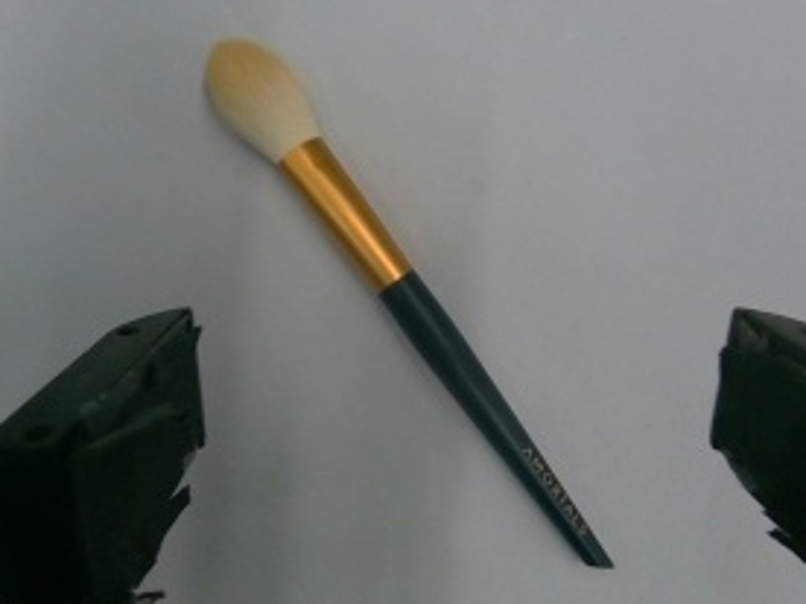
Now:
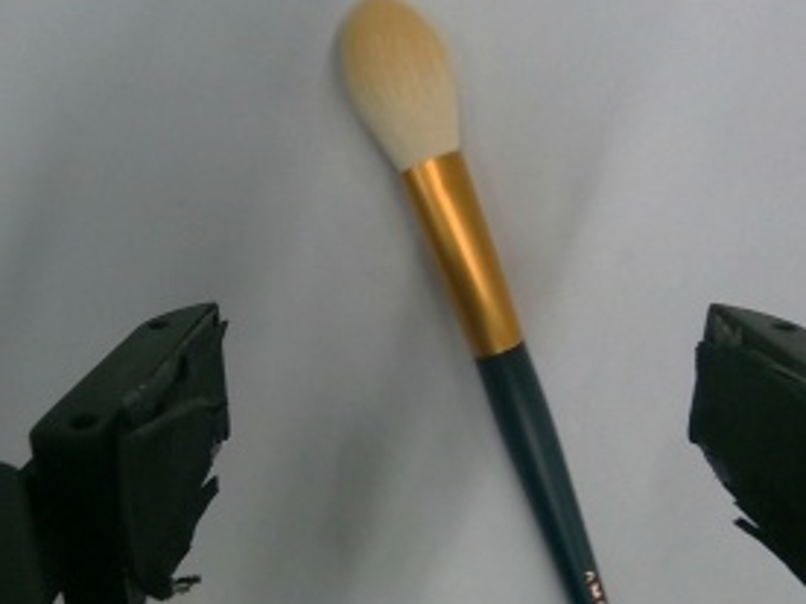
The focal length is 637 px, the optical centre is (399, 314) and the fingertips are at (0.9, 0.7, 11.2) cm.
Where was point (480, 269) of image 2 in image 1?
[363, 225]
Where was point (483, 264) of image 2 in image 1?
[364, 221]
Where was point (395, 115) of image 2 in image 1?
[260, 119]
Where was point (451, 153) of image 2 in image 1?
[313, 139]
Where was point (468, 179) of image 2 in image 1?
[334, 158]
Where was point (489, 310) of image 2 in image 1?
[376, 253]
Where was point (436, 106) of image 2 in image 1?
[290, 105]
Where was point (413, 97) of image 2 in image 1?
[269, 102]
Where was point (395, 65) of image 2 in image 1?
[249, 83]
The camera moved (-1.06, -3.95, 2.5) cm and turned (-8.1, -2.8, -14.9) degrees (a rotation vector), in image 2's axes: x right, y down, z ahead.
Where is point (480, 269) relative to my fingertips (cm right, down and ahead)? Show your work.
In image 1: (363, 225)
Lens distortion: small
Without the rotation = (363, 225) rotated by (8.1, 2.8, 14.9) degrees = (430, 129)
Shift in y = 129 - 269 = -140 px
Pixels from centre = 129 - 314 = -185 px
Depth = (focal length * move down - pixels from centre * move ahead) / shift = (637 * (-3.95) - (-185) * 2.5) / (-140) = (-2516.15 - (-462.5)) / (-140) = -2053.65 / (-140) = 14.7 cm
Right of the camera = (x - centre x) * depth / focal length = (480 - 399) * 14.7 / 637 = 1.9 cm
Down from the camera = (y - centre y) * depth / focal length = (269 - 314) * 14.7 / 637 = -1.0 cm
From the fingertips = (right, down, depth) - fingertips = (1.9, -1.0, 14.7) - (0.9, 0.7, 11.2) = (1.0, -1.7, 3.5) cm
Would the fingertips close on that exact spot? no
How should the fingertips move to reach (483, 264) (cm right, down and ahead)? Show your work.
In image 1: (364, 221)
Lens distortion: small
Without the rotation = (364, 221) rotated by (8.1, 2.8, 14.9) degrees = (432, 125)
Shift in y = 125 - 264 = -139 px
Pixels from centre = 125 - 314 = -189 px
Depth = (focal length * move down - pixels from centre * move ahead) / shift = (637 * (-3.95) - (-189) * 2.5) / (-139) = (-2516.15 - (-472.5)) / (-139) = -2043.65 / (-139) = 14.7 cm
Right of the camera = (x - centre x) * depth / focal length = (483 - 399) * 14.7 / 637 = 1.9 cm
Down from the camera = (y - centre y) * depth / focal length = (264 - 314) * 14.7 / 637 = -1.2 cm
From the fingertips = (right, down, depth) - fingertips = (1.9, -1.2, 14.7) - (0.9, 0.7, 11.2) = (1.0, -1.9, 3.5) cm
Would the fingertips close on that exact spot? no
